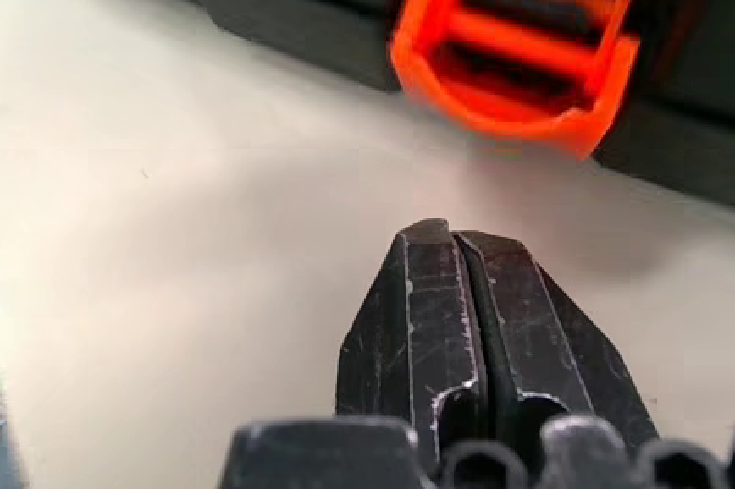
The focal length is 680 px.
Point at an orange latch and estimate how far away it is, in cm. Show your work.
Pixel: (513, 51)
Edge pixels: (400, 11), (628, 82)
Apparent size = √((628 - 400)² + (82 - 11)²) = 239 px
Real size ≈ 3.0 cm
Distance from the camera = focal length · real size / apparent size = 680 · 3.0 / 239 = 8.5 cm
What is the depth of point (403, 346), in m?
0.064
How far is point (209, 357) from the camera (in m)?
0.107
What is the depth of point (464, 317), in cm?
6.8
